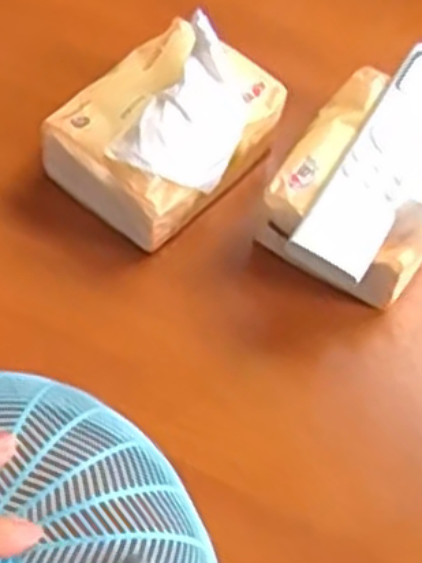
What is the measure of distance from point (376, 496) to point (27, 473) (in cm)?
21.2

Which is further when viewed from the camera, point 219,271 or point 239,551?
point 219,271

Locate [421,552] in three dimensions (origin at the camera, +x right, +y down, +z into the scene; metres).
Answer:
(0.113, 0.145, 0.499)

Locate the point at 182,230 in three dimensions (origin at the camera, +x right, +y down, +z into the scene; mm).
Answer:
(-18, -31, 599)

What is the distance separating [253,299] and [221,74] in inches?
5.29

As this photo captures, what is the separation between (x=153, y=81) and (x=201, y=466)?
0.236 m

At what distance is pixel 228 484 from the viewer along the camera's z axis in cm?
51.3

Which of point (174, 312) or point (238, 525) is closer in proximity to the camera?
point (238, 525)

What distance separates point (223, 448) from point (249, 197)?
0.605 ft

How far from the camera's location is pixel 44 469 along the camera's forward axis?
0.402 meters

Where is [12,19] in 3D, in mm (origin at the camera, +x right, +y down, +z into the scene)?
(-145, -188, 703)

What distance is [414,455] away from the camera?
0.535m

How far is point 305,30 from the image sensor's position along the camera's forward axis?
719 millimetres

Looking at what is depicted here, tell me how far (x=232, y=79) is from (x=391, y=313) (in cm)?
17.1

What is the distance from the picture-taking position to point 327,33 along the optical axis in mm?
715

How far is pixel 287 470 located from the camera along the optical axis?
0.521 metres

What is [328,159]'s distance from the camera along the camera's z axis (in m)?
0.576

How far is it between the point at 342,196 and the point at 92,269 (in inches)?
6.08

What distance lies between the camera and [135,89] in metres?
0.593

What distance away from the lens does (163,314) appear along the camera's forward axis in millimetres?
567
